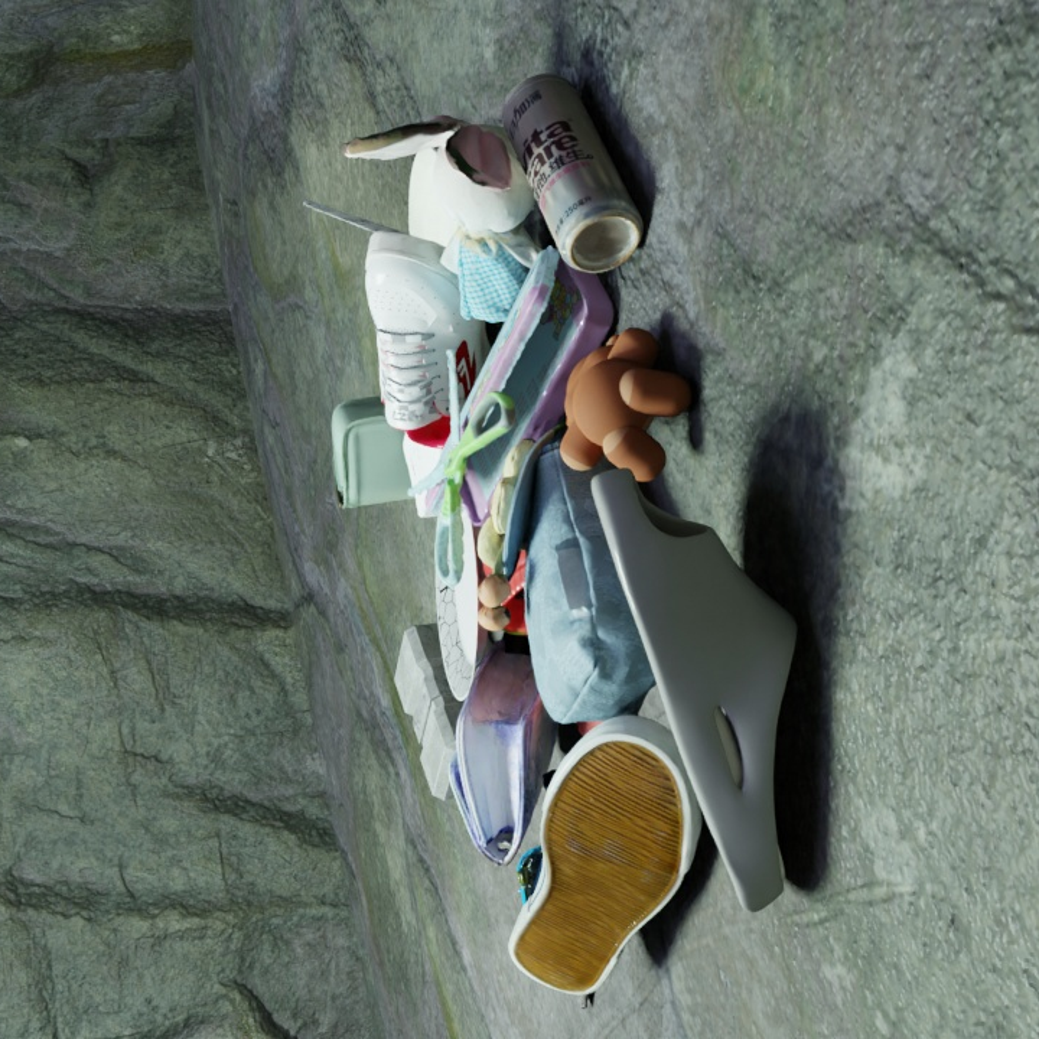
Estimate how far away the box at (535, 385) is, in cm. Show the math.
Edges: (603, 285), (469, 517)
Real span across the line of sight ≈ 19.0 cm
Apparent span = √((603 - 469)² + (517 - 285)²) = 268 px
Focal length ≈ 1320 px
Depth = focal length × real span / apparent span = 1320 × 19.0 / 268 = 93.6 cm
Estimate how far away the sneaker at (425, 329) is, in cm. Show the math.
Edges: (387, 229), (416, 430)
Real span across the line of sight ≈ 16.3 cm
Apparent span = √((416 - 387)² + (430 - 229)²) = 203 px
Depth = focal length × real span / apparent span = 1320 × 16.3 / 203 = 106.0 cm
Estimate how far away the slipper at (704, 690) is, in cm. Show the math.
Edges: (623, 469), (769, 905)
Real span across the line of sight ≈ 24.8 cm
Apparent span = √((769 - 623)² + (905 - 469)²) = 460 px
Depth = focal length × real span / apparent span = 1320 × 24.8 / 460 = 71.2 cm
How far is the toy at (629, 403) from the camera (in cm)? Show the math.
Edges: (636, 327), (636, 481)
Real span across the line of sight ≈ 9.5 cm
Apparent span = 481 - 327 = 154 px
Depth = focal length × real span / apparent span = 1320 × 9.5 / 154 = 81.4 cm
